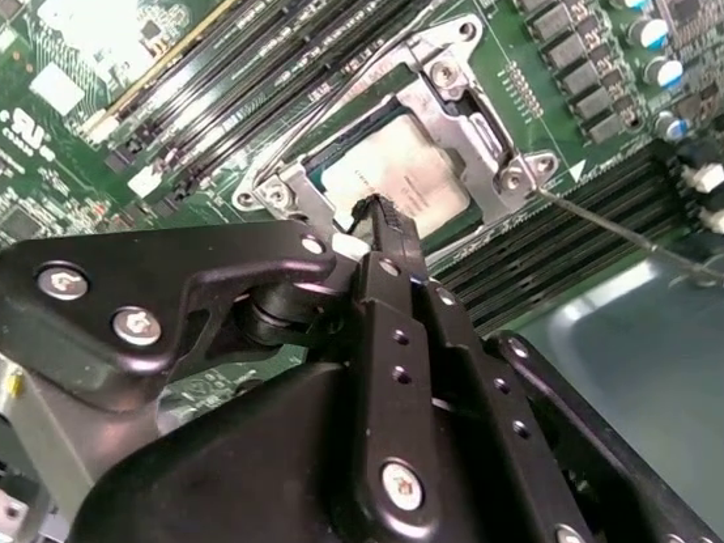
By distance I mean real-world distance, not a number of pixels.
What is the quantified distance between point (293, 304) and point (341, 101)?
8.7 cm

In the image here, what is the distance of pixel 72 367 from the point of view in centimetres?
6.7

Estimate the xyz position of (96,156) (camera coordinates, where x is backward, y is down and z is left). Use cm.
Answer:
(-17.9, -4.1, 9.4)

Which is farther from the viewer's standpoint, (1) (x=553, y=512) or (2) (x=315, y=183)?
(2) (x=315, y=183)

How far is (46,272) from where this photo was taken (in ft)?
0.235

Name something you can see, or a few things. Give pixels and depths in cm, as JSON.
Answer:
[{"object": "square metal-framed socket", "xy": [451, 81], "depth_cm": 16.6}, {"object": "cpu", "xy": [418, 173], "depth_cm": 18.1}]

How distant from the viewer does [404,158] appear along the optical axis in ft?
0.583

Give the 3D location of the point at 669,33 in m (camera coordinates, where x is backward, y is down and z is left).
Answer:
(-0.168, -0.077, -0.099)

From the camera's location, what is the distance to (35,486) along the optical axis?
0.578 ft

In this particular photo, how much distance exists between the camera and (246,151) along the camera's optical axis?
179 millimetres

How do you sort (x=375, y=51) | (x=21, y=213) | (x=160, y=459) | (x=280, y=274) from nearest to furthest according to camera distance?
(x=160, y=459) → (x=280, y=274) → (x=375, y=51) → (x=21, y=213)

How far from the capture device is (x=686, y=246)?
21.1cm

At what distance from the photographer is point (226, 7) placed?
0.154 m

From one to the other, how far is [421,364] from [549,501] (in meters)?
0.029

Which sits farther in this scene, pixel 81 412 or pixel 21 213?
pixel 21 213

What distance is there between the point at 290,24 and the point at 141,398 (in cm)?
12.7

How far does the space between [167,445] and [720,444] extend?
16.5 cm

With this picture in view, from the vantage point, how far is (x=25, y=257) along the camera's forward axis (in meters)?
0.072
